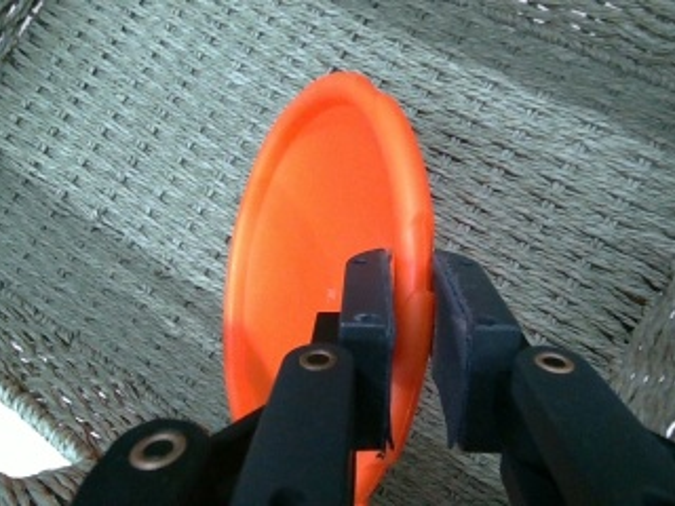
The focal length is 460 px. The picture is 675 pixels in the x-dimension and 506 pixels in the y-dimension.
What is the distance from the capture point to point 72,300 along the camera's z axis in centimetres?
25.0

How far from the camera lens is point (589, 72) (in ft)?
0.69

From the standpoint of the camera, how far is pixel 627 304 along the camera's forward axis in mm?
191

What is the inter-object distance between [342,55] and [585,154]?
13.1 centimetres

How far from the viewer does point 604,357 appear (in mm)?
190

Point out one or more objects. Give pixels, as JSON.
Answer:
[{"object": "orange plate", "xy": [328, 262]}]

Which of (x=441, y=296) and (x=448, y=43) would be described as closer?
(x=441, y=296)

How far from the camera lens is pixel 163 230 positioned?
24.6 centimetres

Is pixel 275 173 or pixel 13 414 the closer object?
pixel 13 414

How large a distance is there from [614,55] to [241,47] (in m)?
0.19

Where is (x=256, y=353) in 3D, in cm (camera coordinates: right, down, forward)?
(-3.6, 4.4, 20.5)

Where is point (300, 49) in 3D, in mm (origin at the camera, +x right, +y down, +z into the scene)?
(-20, -109, 247)

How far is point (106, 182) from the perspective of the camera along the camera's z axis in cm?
25.9

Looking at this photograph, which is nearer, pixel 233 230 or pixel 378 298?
pixel 378 298

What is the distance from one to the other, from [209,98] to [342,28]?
81 mm

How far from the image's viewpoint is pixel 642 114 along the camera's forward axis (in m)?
0.20

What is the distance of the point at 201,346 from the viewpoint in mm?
230

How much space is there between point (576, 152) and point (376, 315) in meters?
0.17
